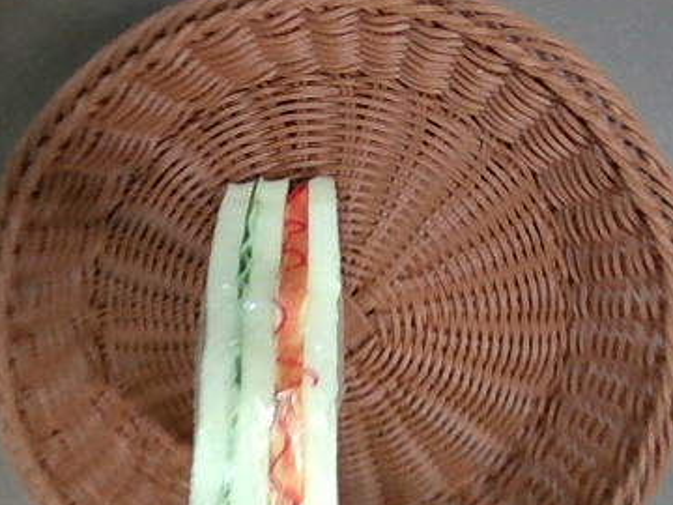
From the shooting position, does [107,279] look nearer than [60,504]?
No

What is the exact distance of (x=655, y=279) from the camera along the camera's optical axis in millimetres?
294

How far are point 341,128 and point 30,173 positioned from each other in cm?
12.7

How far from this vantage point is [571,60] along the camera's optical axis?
270mm

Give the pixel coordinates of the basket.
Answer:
[341,307]

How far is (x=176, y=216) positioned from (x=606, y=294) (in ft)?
0.61

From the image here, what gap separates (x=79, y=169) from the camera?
11.29 inches

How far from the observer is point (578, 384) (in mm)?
330

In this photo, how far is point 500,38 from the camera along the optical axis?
27.1 centimetres

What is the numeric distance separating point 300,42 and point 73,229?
12.2 centimetres

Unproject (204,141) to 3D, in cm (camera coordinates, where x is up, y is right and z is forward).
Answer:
(4.8, -5.7, 30.8)

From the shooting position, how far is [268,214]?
0.932 ft

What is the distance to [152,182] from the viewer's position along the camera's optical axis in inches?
12.28

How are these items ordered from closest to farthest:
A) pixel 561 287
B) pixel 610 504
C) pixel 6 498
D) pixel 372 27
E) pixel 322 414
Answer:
1. pixel 322 414
2. pixel 372 27
3. pixel 610 504
4. pixel 561 287
5. pixel 6 498

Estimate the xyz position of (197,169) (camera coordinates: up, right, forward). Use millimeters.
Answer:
(36, -60, 311)

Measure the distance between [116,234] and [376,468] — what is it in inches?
6.34

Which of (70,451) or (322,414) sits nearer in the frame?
(322,414)

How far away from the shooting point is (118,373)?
32.7 cm
